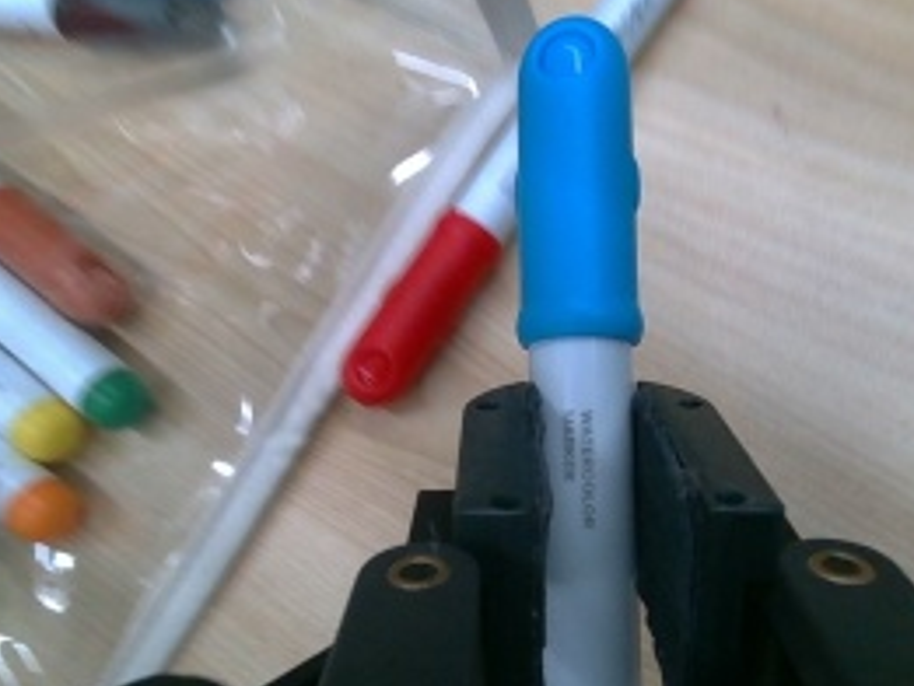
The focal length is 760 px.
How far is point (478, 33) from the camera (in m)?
0.198
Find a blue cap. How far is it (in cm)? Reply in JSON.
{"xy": [576, 162], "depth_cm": 10.9}
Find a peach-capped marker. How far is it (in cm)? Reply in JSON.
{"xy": [15, 229], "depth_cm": 18.5}
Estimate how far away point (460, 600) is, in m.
0.067
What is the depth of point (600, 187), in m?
0.108
